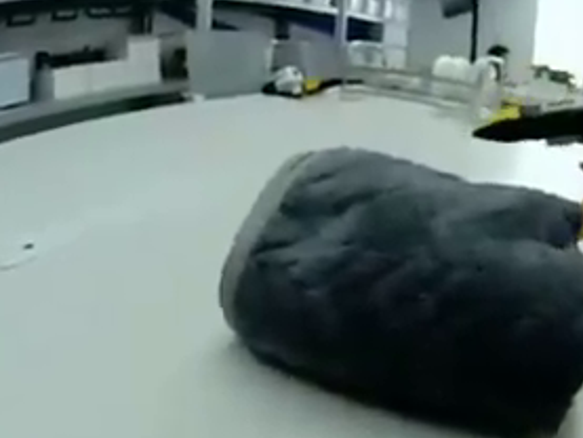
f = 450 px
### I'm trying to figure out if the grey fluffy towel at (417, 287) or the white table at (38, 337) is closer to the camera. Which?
the grey fluffy towel

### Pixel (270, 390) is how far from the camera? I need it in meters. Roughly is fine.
around 0.20 meters

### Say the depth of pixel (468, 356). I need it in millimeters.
around 164 millimeters

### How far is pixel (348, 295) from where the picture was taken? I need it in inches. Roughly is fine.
around 7 inches

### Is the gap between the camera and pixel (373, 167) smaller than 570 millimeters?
yes

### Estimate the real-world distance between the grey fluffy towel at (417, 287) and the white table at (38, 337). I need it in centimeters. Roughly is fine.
around 21 centimeters

